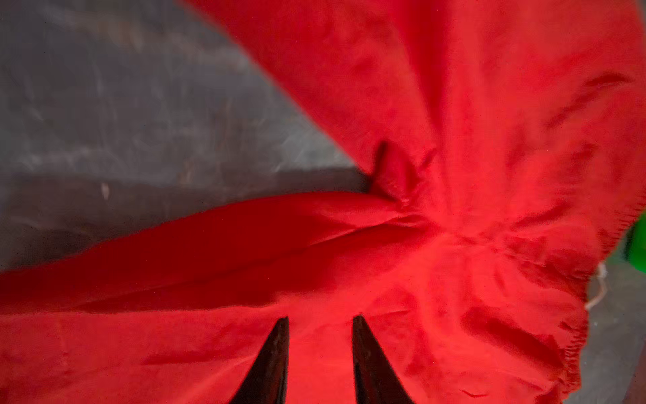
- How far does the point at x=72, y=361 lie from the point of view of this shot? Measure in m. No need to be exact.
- ~0.11 m.
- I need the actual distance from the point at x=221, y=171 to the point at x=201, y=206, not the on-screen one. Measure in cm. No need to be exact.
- ~2 cm.
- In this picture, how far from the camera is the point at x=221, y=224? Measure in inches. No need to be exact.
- ~5 in.
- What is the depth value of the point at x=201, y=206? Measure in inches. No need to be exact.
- ~5 in.
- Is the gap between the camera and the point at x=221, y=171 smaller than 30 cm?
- Yes.
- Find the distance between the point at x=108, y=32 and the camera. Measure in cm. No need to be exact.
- ~10 cm.
